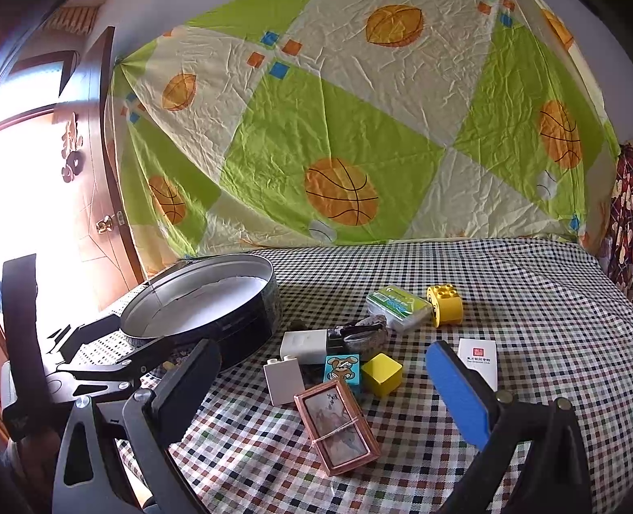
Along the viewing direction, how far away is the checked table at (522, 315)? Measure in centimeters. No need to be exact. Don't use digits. twenty-four centimetres
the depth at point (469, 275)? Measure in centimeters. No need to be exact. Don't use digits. thirty-six centimetres
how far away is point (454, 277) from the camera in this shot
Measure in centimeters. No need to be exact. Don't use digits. thirty-seven centimetres
